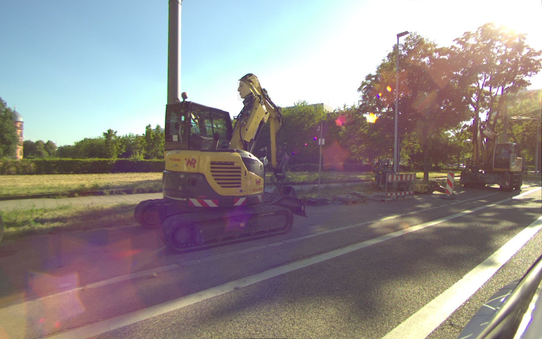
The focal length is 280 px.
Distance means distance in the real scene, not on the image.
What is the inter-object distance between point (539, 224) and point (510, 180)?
44.3ft

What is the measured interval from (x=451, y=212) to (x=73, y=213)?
1175 centimetres

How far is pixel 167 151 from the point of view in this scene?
597cm

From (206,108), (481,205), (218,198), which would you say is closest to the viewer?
(218,198)

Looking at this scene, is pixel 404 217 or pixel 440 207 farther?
pixel 440 207

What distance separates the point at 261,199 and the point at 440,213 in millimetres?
6690

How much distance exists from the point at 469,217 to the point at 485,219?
58 cm

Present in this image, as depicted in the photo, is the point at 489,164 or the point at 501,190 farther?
the point at 489,164

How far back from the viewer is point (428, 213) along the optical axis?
30.5ft

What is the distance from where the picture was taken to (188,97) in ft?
18.3

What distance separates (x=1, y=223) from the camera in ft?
16.0

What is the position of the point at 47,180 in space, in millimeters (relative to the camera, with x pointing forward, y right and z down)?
(12251, -9600, 606)

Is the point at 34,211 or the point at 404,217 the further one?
the point at 404,217

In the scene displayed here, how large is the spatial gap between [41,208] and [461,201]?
15406mm

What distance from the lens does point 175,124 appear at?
581 cm

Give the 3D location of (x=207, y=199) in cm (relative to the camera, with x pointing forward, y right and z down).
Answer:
(521, -111, 60)

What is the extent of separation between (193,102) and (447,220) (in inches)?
307

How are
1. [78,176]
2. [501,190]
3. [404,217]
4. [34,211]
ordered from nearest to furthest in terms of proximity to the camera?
[34,211], [404,217], [78,176], [501,190]

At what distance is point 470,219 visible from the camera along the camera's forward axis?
27.6ft

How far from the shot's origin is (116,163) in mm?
16611

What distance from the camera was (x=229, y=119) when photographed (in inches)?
243

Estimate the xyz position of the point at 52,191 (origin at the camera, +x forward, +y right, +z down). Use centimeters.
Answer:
(944, -723, 80)

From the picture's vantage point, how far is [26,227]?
220 inches
